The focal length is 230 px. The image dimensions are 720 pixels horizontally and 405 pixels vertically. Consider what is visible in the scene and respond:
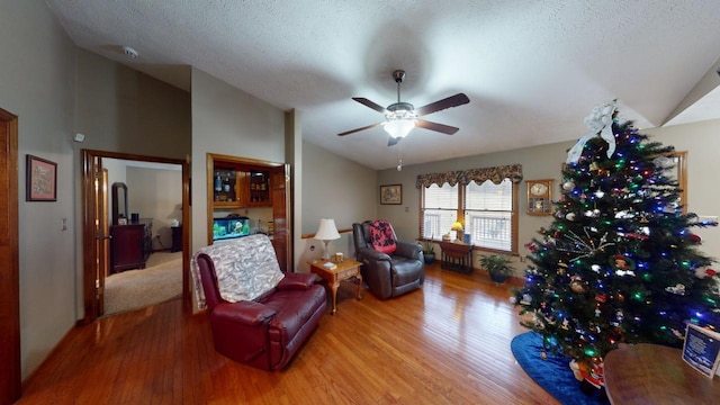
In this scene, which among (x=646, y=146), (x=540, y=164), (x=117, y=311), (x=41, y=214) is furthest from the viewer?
(x=540, y=164)

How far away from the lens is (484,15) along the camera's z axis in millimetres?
1552

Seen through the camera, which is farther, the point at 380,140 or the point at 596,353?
the point at 380,140

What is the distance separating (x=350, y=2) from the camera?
159cm

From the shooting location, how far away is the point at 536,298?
1763mm

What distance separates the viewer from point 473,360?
197 centimetres

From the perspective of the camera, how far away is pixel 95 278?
2539 mm

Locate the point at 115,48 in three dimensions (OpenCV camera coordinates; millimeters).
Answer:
(-2545, -1597, 2393)

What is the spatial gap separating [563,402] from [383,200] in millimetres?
4415

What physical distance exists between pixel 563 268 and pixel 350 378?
5.87ft

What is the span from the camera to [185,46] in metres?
2.24

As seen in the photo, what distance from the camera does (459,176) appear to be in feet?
14.1

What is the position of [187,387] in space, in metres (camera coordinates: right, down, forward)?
(-1.26, 1.35, 1.67)

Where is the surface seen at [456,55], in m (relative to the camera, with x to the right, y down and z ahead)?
(0.80, -1.22, 1.91)

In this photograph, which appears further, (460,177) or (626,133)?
(460,177)

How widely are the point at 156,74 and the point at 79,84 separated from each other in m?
0.70

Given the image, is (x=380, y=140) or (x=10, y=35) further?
(x=380, y=140)

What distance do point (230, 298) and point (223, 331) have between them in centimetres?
25

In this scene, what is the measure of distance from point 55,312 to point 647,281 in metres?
4.57

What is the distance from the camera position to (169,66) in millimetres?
2613

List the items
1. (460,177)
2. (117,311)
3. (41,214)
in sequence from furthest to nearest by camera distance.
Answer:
(460,177) > (117,311) > (41,214)

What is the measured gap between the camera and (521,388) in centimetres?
169

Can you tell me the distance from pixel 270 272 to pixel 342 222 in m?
2.57
